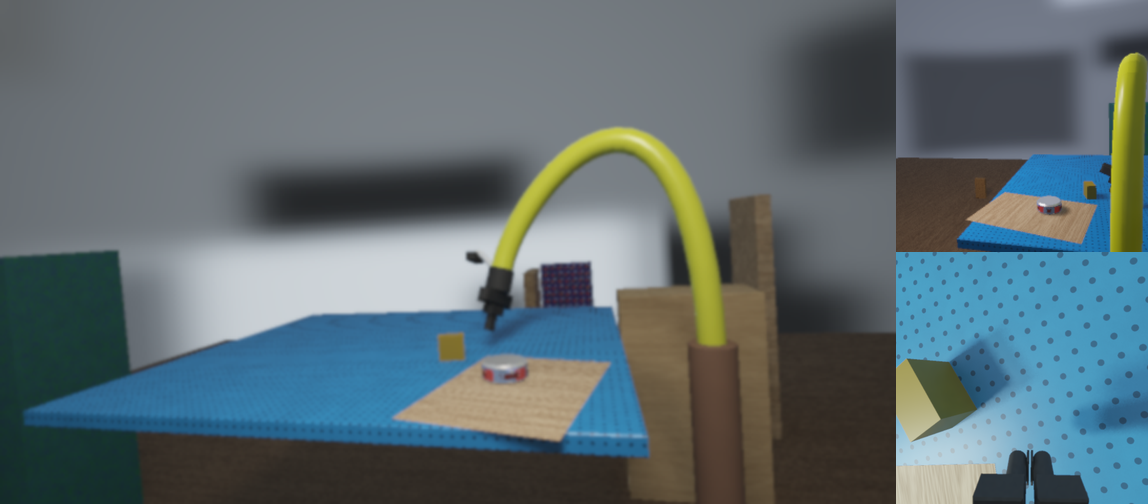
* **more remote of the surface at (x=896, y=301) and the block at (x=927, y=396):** The surface at (x=896, y=301).
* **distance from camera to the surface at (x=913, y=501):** 25.2cm.
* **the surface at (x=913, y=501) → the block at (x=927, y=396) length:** 14.4cm.
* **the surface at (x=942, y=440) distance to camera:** 23.9cm.
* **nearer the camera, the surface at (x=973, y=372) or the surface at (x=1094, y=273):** The surface at (x=1094, y=273).
